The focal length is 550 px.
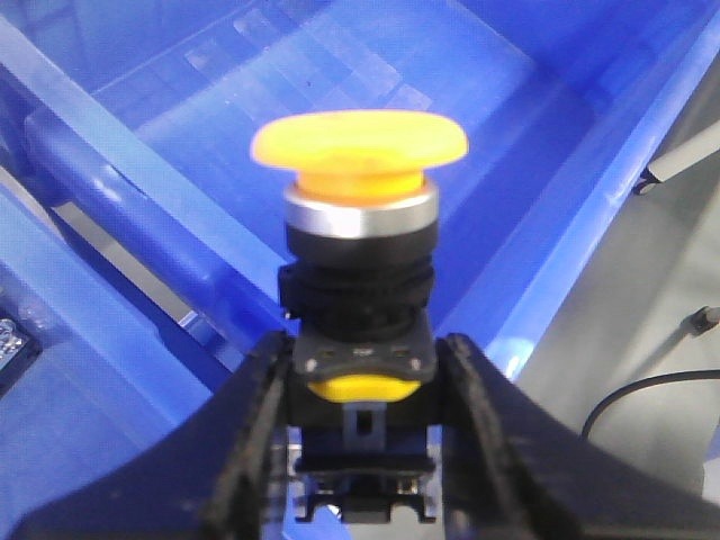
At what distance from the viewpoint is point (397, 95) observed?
0.48 meters

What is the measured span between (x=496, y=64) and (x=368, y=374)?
0.49 metres

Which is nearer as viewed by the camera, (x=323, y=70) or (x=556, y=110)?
(x=323, y=70)

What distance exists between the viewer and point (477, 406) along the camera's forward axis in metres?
0.09

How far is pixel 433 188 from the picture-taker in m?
0.10

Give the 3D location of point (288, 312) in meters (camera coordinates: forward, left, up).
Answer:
(0.114, 0.015, -0.013)

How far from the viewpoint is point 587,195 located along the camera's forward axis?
280mm

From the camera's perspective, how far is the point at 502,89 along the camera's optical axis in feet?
1.72

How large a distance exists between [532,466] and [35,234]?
0.19m

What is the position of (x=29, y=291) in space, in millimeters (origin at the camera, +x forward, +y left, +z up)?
(197, 117, -16)

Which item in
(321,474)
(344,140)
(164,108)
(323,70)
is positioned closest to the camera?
(321,474)

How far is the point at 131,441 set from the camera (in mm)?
302

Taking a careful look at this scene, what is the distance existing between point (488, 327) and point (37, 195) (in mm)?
285

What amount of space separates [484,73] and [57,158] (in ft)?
1.31

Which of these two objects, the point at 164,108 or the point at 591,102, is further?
the point at 591,102

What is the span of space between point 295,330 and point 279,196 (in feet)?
0.66

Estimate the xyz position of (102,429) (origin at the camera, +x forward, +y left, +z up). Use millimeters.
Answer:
(303, 139, -98)

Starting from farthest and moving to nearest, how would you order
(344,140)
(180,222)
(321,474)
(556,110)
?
1. (556,110)
2. (180,222)
3. (344,140)
4. (321,474)

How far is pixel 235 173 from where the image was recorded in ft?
1.32

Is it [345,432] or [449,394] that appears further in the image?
[449,394]

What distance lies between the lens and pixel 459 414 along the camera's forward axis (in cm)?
9.5

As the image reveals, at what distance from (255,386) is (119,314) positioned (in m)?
0.12

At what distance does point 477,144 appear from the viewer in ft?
1.61
